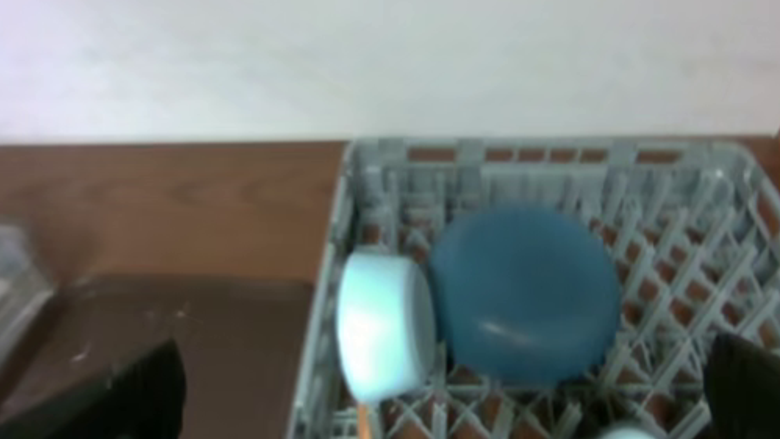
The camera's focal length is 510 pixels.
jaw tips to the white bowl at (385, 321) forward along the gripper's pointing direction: 21.0 cm.
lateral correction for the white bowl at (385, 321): Left.
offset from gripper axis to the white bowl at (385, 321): Left: 4.5 cm / down: 15.5 cm.
